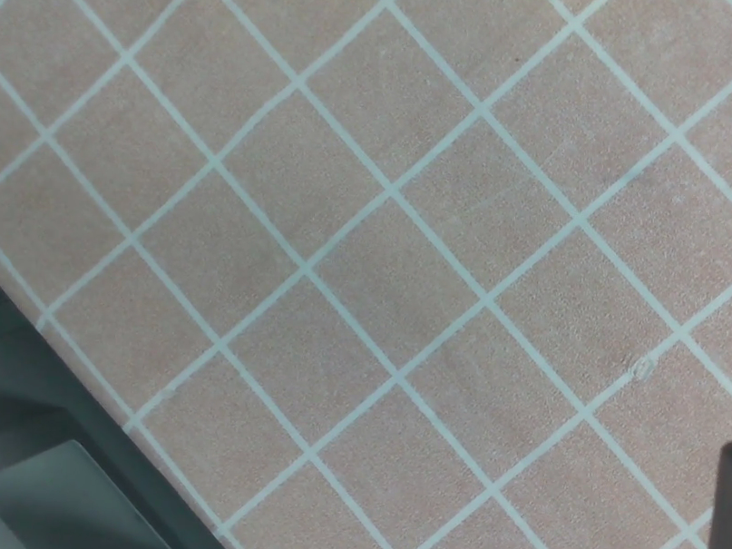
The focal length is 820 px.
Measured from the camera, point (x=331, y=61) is 0.281 m away.
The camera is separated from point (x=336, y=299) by 0.280 m.
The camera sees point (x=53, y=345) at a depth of 0.304 m.
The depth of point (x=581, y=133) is 0.261 m.
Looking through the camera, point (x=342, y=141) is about 0.279 m away.
